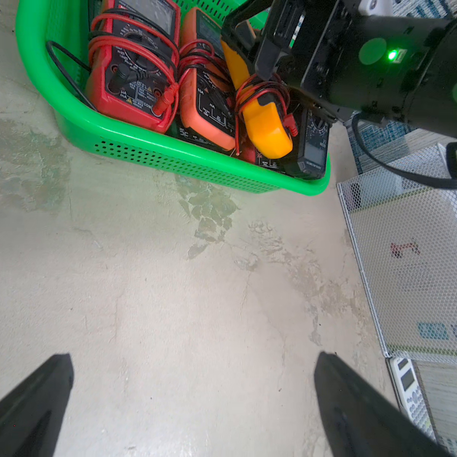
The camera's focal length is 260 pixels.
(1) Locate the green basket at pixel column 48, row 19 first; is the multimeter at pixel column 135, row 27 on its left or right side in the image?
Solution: right
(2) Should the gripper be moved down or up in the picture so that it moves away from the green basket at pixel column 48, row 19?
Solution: down
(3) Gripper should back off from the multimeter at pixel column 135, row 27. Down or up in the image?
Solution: down
